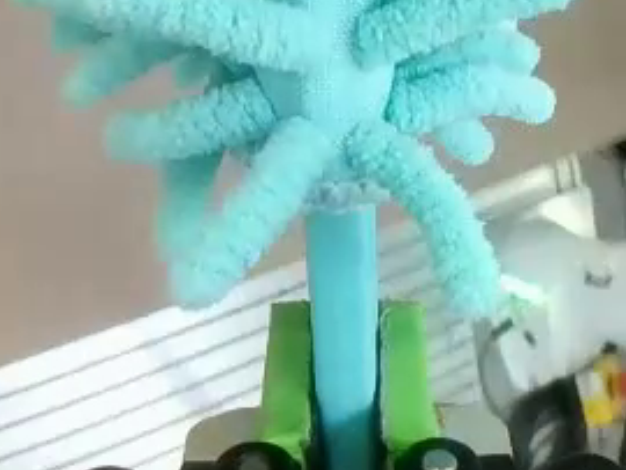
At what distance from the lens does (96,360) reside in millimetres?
800

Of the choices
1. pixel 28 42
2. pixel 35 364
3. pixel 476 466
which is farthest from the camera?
pixel 35 364

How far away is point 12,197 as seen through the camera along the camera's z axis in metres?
0.600

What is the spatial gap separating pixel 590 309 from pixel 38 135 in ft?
2.062

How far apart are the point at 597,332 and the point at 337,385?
878mm

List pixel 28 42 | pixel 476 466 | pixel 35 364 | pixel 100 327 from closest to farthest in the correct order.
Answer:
pixel 476 466, pixel 28 42, pixel 100 327, pixel 35 364

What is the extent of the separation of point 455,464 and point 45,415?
74.3 centimetres

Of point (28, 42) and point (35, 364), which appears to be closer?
point (28, 42)

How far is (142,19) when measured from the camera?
0.287 feet

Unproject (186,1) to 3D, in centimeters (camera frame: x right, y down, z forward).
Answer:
(-1.4, -2.5, 8.7)

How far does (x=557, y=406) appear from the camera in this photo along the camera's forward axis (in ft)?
3.649

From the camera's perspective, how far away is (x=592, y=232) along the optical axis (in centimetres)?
108.9

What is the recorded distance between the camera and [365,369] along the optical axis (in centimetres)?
12.6

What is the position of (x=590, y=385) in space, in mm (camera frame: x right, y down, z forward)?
(366, 207, 1074)

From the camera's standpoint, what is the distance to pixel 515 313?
100.4 cm

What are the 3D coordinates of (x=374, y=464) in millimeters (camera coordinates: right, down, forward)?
(9, 36, 129)

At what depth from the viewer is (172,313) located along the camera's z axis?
83.2 centimetres

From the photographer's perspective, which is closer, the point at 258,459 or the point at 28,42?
the point at 258,459

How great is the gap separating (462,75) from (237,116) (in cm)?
3.1

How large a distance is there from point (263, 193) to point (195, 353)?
0.770 meters

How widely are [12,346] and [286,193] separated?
1.872 ft

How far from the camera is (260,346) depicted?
2.919 feet
